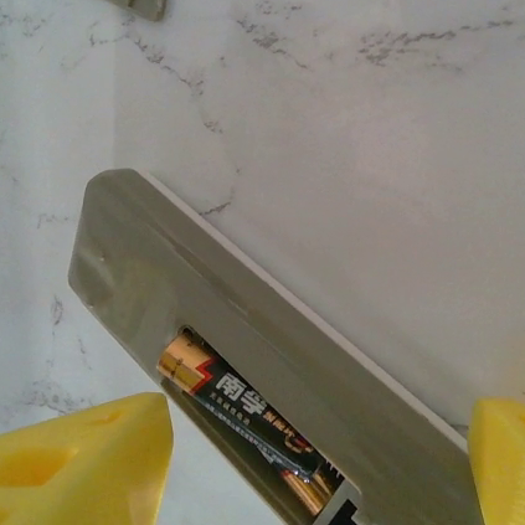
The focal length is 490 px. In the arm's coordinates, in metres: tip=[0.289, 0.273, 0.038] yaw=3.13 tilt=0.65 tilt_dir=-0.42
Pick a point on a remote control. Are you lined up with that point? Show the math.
Remote control: pixel (157, 264)
Spot straight below the gripper: (348, 398)
Offset right in the image ≈ -0.052 m
Offset up in the image ≈ 0.022 m
Image right, in the arm's axes = (cos(yaw), sin(yaw)) = (cos(3.13), sin(3.13)) = (-1.000, 0.012)
Image up, in the arm's axes = (-sin(yaw), cos(yaw)) = (-0.012, -1.000)
Move = offset right × image right + offset up × image up = -0.052 × (-1.000, 0.012) + 0.022 × (-0.012, -1.000) = (0.052, -0.023) m
Goal = tip + move = (0.289, 0.273) + (0.052, -0.023) = (0.341, 0.250) m
Distance to move = √(0.052² + (-0.023)²) = 0.057 m
Lined up (within 0.02 m)? 0.057 ≥ 0.02, so no
